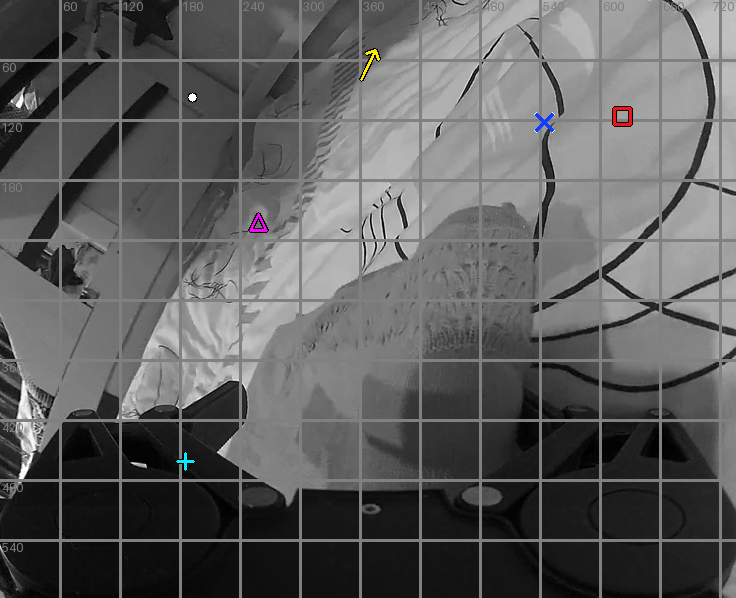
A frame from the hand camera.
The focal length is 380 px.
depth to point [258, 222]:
636 mm
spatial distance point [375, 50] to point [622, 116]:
657 mm
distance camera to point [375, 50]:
633 mm
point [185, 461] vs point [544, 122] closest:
point [185, 461]
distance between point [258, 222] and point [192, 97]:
732 mm
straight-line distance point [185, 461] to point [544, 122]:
213 mm
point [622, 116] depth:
125 mm
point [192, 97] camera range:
1006 mm
